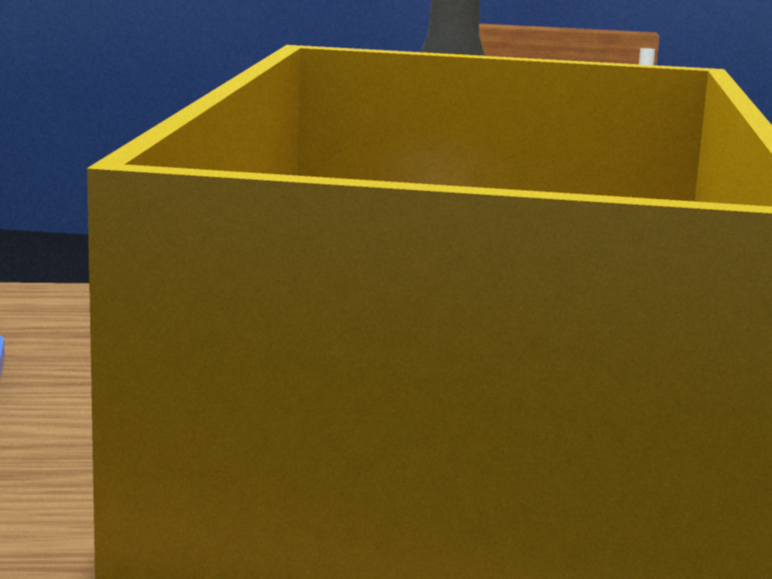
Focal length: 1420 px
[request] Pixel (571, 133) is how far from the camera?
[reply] 84.3 centimetres
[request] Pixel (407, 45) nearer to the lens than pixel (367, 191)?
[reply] no
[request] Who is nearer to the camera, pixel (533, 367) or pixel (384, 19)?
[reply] pixel (533, 367)
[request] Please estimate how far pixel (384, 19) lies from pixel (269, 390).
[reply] 375.5 centimetres
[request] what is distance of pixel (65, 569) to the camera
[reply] 57.0 centimetres
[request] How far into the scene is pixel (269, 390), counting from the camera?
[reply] 51.2 centimetres
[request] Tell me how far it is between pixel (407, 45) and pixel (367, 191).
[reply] 376.6 centimetres
